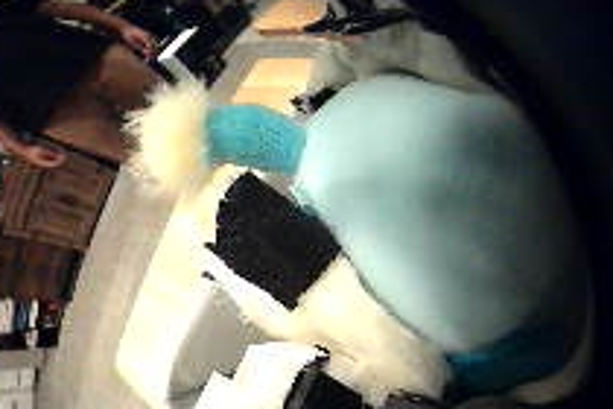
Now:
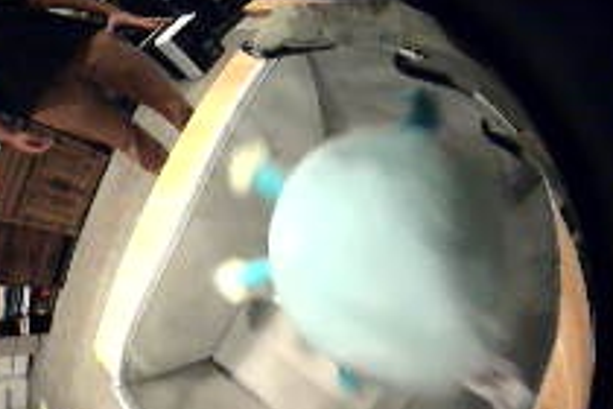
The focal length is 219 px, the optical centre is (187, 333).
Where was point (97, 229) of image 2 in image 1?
[104, 245]
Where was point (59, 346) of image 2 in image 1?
[66, 360]
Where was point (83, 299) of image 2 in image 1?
[90, 314]
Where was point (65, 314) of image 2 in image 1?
[72, 328]
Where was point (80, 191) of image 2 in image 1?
[87, 207]
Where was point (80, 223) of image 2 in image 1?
[87, 239]
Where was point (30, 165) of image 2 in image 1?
[38, 179]
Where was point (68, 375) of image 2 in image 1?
[75, 389]
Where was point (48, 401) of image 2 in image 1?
out of view
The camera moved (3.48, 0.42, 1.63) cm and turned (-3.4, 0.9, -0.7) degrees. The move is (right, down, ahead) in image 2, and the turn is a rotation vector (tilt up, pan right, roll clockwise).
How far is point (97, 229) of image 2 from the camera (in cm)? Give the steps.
In image 1: (104, 245)
Lens distortion: too large to triangulate
Depth by eye ≈ 163.0 cm
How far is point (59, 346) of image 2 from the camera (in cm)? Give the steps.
In image 1: (66, 360)
Lens distortion: too large to triangulate
Depth by eye ≈ 212.9 cm
